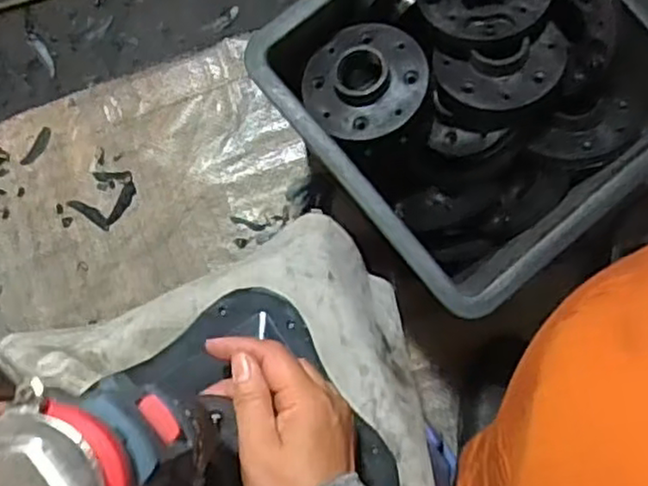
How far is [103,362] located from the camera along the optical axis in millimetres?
486

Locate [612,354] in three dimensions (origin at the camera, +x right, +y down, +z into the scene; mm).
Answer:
(147, 57, 351)

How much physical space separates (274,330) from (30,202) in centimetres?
42.6

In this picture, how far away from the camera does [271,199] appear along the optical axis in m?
0.735

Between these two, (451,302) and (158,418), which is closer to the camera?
(158,418)

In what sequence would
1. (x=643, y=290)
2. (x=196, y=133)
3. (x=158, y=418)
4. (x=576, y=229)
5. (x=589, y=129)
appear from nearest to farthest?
(x=158, y=418), (x=643, y=290), (x=576, y=229), (x=589, y=129), (x=196, y=133)

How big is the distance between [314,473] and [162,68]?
52.8 centimetres

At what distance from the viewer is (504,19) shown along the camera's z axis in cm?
49.8

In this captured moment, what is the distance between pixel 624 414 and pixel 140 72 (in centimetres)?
60.8

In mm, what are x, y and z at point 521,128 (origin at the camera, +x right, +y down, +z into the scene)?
(150, -87, 523)

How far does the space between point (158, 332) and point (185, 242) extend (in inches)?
10.47

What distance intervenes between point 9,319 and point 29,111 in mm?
230

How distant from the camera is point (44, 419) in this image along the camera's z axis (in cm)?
20.1

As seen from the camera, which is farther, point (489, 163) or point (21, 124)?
point (21, 124)

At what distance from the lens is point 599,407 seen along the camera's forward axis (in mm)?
355

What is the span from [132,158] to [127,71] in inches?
4.07

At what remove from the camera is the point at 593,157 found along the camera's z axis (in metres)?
0.540

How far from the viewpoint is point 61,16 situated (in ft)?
2.553

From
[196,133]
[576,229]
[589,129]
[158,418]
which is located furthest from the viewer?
[196,133]

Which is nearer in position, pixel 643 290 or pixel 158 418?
pixel 158 418

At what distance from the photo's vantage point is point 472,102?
1.664 feet

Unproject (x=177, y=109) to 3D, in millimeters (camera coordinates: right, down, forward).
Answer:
(-159, -145, 749)

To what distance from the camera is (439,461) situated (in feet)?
2.240
